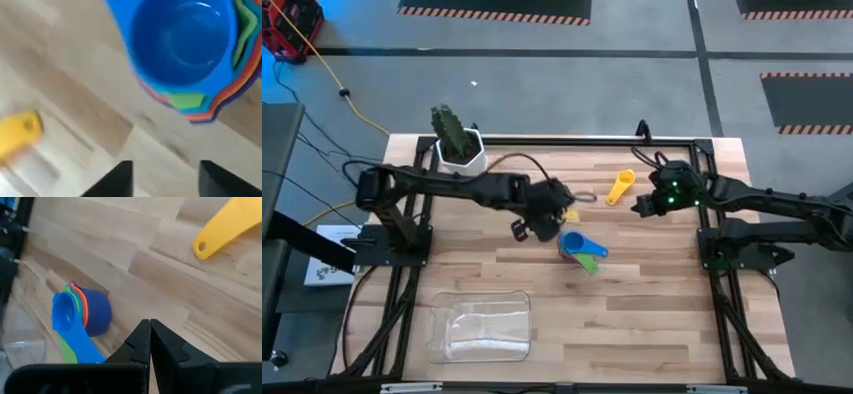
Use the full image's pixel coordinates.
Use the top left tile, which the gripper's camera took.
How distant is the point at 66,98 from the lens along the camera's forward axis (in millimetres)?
292

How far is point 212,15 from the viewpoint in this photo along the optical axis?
0.158m

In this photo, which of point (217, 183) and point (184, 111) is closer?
point (217, 183)

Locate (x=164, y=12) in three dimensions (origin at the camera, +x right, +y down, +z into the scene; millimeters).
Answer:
(18, -46, 169)

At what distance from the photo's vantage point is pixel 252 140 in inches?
8.34

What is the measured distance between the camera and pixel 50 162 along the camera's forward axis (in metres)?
0.309

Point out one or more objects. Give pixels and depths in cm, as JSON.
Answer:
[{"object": "light blue cup", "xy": [182, 31], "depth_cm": 16.7}]

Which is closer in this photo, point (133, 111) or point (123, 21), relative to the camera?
point (123, 21)

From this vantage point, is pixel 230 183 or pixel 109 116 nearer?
pixel 230 183

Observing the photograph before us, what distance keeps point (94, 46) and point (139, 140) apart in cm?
9.0

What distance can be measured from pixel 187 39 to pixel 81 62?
0.137m

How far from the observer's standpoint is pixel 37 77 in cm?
30.7

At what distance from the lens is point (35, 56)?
306 millimetres

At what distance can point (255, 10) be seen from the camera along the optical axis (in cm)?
15.3

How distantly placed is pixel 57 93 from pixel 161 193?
0.136m

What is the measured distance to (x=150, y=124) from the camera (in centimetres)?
25.0

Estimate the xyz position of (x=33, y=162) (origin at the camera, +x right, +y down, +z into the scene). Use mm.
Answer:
(-104, 69, 322)

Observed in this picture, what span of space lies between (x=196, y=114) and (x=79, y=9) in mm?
161
